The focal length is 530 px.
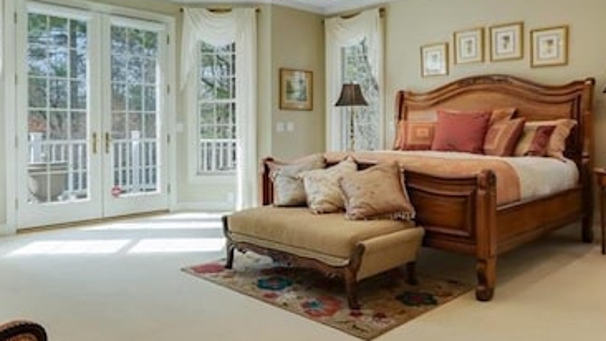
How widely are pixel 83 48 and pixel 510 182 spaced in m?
4.48

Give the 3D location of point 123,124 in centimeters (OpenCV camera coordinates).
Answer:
(-207, -53, 595)

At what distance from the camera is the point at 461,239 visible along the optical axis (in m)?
3.43

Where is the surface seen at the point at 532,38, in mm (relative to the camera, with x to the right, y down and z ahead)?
(2266, -1310, 5235)

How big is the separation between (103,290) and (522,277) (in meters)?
2.89

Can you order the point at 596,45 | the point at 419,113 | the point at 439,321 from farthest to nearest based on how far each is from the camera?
the point at 419,113, the point at 596,45, the point at 439,321

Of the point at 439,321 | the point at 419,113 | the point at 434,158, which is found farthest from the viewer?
the point at 419,113

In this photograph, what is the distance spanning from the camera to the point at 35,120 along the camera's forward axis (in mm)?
5265

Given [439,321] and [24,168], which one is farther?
[24,168]

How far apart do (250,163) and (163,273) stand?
2.78 m

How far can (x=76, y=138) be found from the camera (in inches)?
220

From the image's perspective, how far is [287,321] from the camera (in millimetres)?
2944

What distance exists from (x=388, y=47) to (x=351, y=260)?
3.95m

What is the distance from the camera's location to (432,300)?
10.8ft

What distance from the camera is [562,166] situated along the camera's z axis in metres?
4.43

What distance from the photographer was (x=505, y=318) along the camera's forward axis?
3016 millimetres

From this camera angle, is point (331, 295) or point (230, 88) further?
point (230, 88)

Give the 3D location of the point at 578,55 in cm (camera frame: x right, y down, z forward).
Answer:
(257, -108, 496)

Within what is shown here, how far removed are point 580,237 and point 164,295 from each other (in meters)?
3.83

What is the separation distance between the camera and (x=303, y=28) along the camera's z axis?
681 cm

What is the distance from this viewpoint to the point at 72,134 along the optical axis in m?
5.56

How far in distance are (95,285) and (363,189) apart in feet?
6.29

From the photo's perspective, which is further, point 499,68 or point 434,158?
point 499,68
